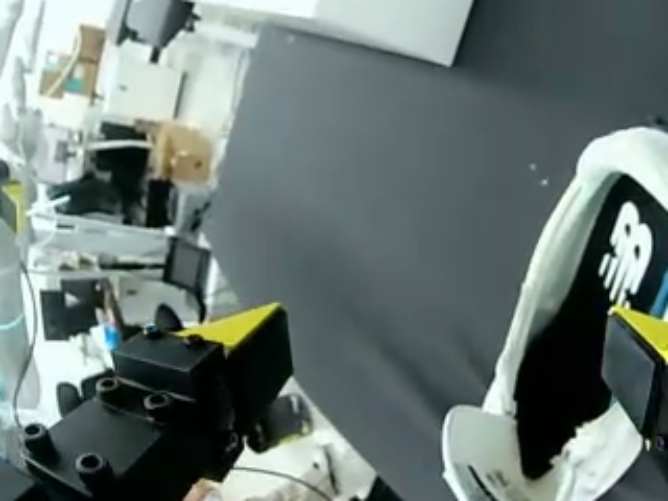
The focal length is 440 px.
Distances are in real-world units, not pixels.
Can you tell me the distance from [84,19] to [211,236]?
361.2 cm

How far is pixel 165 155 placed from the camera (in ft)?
9.041

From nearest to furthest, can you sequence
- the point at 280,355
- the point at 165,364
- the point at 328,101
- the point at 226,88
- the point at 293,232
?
the point at 165,364 < the point at 280,355 < the point at 328,101 < the point at 293,232 < the point at 226,88

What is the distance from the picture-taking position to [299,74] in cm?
51.2

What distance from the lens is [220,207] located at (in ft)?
2.328

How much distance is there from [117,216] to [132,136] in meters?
0.761

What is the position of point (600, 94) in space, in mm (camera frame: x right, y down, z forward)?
(168, -96, 231)

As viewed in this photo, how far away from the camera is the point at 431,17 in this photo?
28.9cm

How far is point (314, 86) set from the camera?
48.6 cm

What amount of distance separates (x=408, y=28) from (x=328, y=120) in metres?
0.189

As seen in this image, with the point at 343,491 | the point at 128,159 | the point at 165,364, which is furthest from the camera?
the point at 128,159

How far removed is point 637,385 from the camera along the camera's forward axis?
7.9cm

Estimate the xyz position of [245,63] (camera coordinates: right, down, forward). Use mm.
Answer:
(-573, -1069, 2448)

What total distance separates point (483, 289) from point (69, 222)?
2.017 meters

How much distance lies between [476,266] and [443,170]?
0.270 ft

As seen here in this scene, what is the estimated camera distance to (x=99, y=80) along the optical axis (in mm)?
3457

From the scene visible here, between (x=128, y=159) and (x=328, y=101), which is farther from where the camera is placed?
(x=128, y=159)

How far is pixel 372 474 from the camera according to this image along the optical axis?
4.999ft

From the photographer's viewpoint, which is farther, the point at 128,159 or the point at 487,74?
the point at 128,159

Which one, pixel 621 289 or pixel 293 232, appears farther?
pixel 293 232

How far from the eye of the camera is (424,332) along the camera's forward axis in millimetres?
366

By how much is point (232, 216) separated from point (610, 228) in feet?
1.865

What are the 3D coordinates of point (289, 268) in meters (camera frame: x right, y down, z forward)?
(-0.055, 0.022, 0.537)
